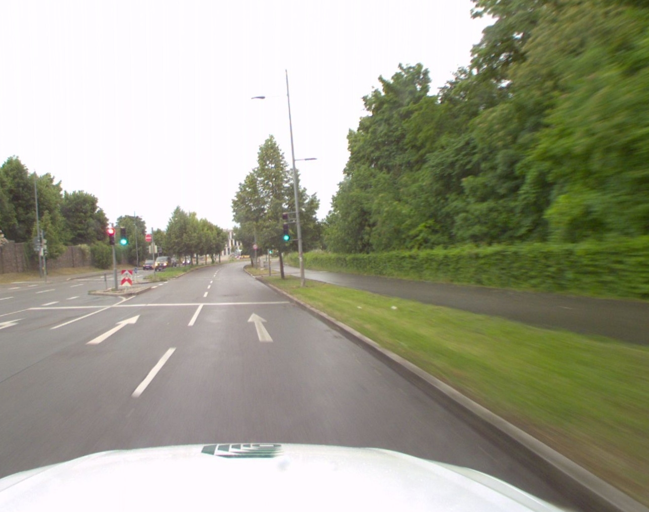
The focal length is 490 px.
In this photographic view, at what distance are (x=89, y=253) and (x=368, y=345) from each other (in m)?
64.8

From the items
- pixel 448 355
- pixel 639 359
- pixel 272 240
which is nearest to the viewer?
pixel 639 359

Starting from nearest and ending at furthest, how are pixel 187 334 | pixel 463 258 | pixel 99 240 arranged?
1. pixel 187 334
2. pixel 463 258
3. pixel 99 240

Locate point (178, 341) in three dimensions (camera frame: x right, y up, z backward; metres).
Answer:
(-2.68, -1.53, -8.46)

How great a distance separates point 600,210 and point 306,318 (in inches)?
333

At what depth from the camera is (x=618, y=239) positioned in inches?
460

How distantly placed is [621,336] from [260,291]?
52.5ft

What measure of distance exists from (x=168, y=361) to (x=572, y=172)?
13573mm

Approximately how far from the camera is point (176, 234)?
2276 inches

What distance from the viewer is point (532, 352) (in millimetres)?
6269

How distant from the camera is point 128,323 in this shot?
10500 mm

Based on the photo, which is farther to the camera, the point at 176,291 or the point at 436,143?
the point at 436,143

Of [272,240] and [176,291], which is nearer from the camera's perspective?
[176,291]

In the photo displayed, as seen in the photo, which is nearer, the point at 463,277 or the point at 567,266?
the point at 567,266

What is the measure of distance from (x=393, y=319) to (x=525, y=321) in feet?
8.97

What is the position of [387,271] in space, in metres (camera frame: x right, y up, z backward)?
(3.12, -0.82, -27.68)

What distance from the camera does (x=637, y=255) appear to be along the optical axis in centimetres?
1118

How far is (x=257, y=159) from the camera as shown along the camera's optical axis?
31.2 meters

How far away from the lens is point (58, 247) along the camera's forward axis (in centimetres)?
4593

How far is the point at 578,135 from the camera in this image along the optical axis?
48.4ft

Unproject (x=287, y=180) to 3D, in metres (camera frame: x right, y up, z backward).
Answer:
(-2.61, 4.77, -31.42)

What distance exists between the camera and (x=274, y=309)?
46.4ft

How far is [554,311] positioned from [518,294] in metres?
3.79
